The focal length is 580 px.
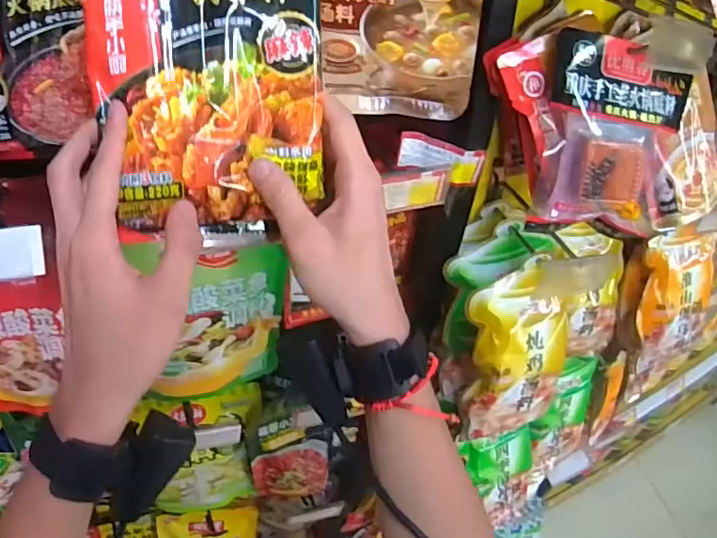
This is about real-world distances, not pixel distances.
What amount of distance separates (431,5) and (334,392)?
1.014 feet

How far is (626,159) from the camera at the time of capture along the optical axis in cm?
46.6

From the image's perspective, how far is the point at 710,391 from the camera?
1607 millimetres

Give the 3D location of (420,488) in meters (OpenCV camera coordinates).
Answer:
(0.045, 0.135, 0.345)

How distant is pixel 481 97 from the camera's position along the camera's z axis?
1.661ft

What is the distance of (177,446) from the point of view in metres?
0.307

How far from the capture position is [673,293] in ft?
2.169

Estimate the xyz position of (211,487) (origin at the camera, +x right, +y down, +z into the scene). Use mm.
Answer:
(-201, 330, 807)

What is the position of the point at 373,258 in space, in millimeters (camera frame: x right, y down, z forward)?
(9, -6, 342)

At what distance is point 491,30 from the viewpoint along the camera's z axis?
1.517 feet

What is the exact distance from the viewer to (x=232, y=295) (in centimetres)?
56.5

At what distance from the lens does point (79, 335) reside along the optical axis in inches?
10.48

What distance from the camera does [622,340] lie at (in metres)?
0.736
